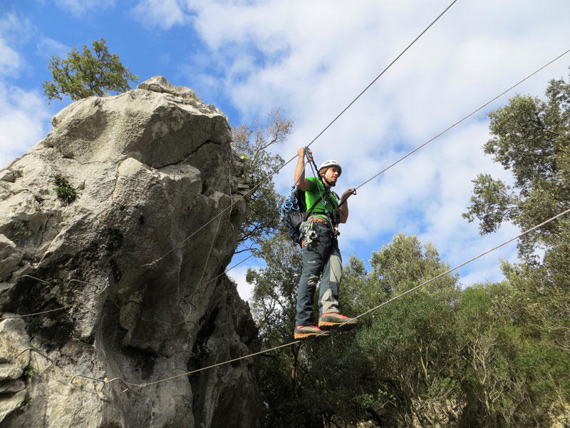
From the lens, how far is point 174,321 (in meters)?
8.66

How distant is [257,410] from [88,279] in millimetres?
9692

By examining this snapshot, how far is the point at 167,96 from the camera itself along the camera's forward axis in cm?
867

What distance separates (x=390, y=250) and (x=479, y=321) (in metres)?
17.2

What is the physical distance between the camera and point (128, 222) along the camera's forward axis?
6.94m

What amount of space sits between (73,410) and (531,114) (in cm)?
1979

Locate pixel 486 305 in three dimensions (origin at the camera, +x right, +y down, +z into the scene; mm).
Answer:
(11303, 5141, 21547)

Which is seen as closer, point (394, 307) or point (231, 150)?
point (231, 150)

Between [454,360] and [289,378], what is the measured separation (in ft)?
26.6

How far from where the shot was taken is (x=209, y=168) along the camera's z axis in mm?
9688

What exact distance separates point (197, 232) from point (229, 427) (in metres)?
7.00

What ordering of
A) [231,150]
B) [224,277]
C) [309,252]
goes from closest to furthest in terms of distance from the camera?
1. [309,252]
2. [231,150]
3. [224,277]

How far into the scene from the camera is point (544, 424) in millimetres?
17203

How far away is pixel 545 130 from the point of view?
17.1m

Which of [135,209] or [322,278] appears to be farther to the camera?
[135,209]

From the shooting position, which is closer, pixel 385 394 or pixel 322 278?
pixel 322 278

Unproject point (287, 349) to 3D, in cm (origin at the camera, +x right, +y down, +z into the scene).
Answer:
(13, 730, 2073)

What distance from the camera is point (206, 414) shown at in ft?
34.1

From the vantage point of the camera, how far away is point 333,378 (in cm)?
1728

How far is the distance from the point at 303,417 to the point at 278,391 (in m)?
2.10

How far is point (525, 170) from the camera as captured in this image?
17781mm

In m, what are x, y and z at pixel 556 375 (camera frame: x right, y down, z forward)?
(11.72, 6.98, 16.59)

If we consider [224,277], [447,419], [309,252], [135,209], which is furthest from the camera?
[447,419]
